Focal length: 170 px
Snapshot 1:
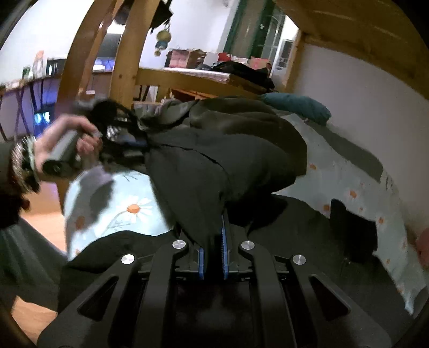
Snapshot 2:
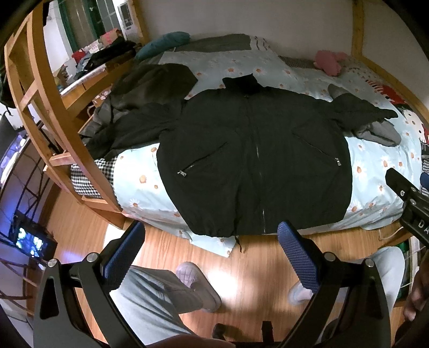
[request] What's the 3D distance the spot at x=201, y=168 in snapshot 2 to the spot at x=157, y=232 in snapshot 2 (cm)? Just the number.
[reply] 63.3
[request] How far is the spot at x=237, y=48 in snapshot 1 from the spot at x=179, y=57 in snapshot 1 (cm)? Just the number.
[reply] 79.6
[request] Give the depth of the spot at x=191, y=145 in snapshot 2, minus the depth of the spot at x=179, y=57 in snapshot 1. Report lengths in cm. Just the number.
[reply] -76.9
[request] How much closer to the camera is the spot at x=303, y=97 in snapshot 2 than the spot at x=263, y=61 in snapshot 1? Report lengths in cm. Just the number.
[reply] 66.2
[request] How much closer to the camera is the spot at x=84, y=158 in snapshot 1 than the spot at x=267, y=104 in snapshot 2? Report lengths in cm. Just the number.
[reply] 32.4
